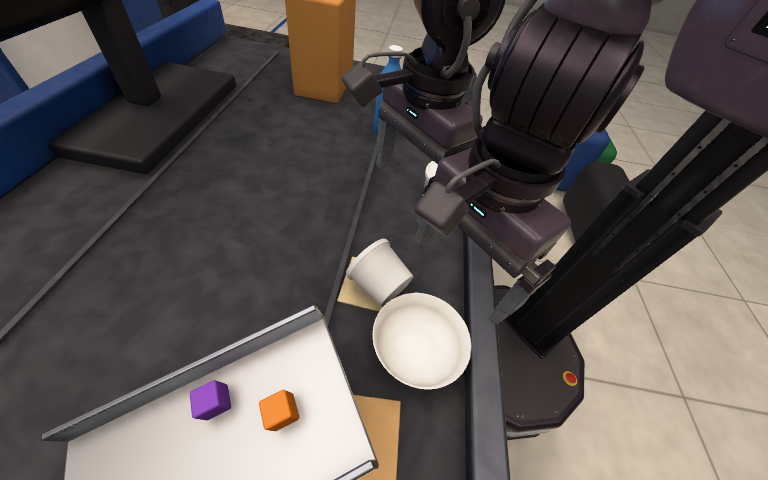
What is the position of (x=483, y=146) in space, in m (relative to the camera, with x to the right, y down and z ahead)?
(0.074, -0.070, 0.243)

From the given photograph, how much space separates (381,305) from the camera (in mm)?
535

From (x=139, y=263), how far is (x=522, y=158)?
2.073ft

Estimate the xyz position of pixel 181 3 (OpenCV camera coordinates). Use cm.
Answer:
(-103.7, -121.1, 166.1)

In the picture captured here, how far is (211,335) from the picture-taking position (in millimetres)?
502

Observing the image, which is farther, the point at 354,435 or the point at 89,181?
the point at 89,181

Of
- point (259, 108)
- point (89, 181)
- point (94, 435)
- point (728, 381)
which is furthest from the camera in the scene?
point (728, 381)

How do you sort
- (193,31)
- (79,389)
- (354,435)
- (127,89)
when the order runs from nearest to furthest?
1. (354,435)
2. (79,389)
3. (127,89)
4. (193,31)

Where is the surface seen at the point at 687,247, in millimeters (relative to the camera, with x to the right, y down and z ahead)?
(1847, 46, 1974)

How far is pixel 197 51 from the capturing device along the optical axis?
42.19 inches

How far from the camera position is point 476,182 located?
0.222m

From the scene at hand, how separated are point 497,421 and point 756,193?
339.6cm

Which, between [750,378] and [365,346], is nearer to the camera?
[365,346]

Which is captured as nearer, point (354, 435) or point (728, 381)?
point (354, 435)

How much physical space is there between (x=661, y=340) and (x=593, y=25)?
6.273ft

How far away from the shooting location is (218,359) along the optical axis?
381 millimetres

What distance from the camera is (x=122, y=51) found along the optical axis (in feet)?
2.295

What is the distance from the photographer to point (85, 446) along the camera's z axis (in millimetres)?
368

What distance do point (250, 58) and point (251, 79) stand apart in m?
0.173

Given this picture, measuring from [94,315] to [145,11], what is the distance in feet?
10.370

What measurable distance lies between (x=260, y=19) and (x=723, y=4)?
417.5cm

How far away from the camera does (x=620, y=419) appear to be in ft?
4.200

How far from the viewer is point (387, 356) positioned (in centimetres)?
49.8
